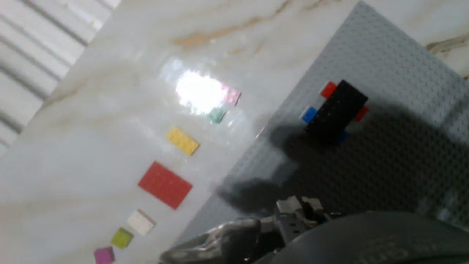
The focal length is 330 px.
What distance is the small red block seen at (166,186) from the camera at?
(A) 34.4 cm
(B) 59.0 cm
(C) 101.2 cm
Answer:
(A) 34.4 cm
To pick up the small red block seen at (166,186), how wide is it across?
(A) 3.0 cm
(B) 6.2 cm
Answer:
(A) 3.0 cm
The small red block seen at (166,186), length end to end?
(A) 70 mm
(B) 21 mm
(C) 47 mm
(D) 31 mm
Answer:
(C) 47 mm
